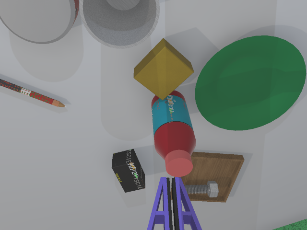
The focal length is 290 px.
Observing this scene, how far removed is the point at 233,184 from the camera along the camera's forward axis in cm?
51.6

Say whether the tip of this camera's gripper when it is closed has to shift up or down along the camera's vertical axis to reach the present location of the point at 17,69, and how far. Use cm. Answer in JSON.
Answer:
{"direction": "up", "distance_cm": 8.9}

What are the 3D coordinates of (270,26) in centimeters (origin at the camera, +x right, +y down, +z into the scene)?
(14.5, -11.0, 36.0)

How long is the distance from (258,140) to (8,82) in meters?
0.388

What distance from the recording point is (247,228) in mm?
621

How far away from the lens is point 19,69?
37.5cm

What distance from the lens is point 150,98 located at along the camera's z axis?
0.413 m

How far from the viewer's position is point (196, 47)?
14.62 inches

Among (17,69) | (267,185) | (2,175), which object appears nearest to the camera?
(17,69)

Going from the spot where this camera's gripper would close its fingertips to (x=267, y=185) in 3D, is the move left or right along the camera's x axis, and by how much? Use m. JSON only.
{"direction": "right", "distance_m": 0.205}

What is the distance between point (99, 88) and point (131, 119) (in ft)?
0.231

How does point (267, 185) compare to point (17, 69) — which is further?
point (267, 185)

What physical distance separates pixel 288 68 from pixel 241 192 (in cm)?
26.4

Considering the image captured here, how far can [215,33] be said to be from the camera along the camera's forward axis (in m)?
0.362

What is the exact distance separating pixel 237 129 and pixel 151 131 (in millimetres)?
131

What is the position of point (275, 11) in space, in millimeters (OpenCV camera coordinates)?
(147, -125, 350)

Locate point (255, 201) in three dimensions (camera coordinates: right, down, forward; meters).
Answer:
(0.200, 0.169, 0.567)

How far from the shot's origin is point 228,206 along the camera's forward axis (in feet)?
1.878

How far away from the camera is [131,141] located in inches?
18.08

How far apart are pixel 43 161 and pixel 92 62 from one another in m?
0.207

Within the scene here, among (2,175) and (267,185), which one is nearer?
(2,175)

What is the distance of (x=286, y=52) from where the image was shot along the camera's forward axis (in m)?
0.368

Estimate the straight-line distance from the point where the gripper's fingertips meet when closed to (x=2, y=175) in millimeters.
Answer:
461

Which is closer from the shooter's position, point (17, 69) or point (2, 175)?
point (17, 69)

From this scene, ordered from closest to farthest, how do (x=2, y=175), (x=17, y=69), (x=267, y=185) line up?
(x=17, y=69) → (x=2, y=175) → (x=267, y=185)

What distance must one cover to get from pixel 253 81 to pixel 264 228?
0.379 meters
